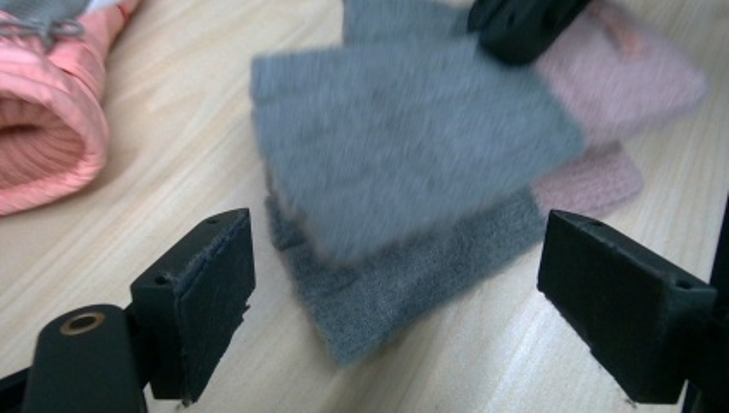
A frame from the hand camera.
Q: How far is the point at (432, 338) from me, looking through this camera?
[A] 0.26 m
[B] 0.14 m
A: [B]
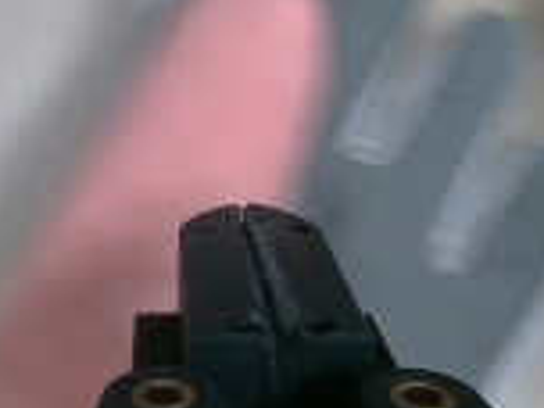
Q: How far is the point at (391, 159) from me, looking through this camera?
[A] 0.93 m
[B] 0.09 m
[C] 0.20 m
[D] 0.43 m
A: [C]
